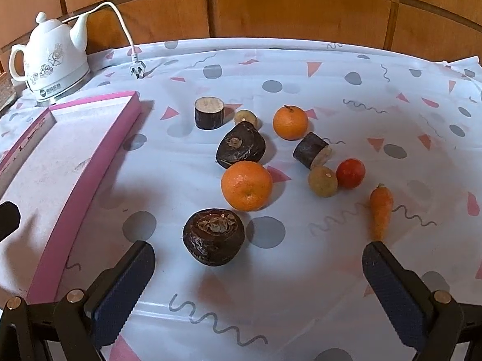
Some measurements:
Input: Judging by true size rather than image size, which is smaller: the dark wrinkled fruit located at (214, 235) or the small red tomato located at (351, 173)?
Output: The small red tomato.
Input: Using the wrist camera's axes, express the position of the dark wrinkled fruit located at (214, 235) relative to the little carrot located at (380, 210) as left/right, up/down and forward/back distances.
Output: Left 13.3 centimetres, down 1.0 centimetres and back 2.9 centimetres.
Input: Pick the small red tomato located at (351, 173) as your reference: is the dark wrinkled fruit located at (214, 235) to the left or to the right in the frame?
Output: Left.
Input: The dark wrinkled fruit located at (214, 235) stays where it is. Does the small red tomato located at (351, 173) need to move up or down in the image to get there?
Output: Down.
